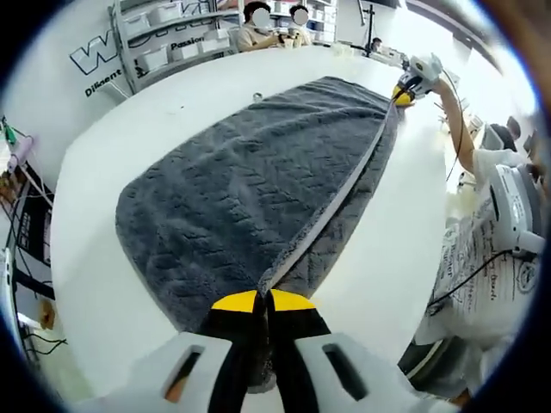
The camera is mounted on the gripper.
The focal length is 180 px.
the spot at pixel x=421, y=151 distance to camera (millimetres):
256
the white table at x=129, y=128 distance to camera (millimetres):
351
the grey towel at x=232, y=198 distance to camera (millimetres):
197
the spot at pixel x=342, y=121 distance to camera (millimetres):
288
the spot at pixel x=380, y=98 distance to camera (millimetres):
377
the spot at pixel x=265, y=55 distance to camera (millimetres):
733
